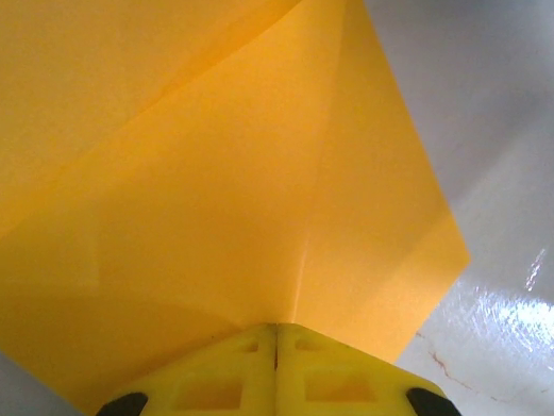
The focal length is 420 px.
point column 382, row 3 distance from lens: 98 mm.
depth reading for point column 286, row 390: 65 mm.
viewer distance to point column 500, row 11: 125 mm.
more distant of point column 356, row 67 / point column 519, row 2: Point column 519, row 2.
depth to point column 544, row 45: 143 mm.
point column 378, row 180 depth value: 107 mm.
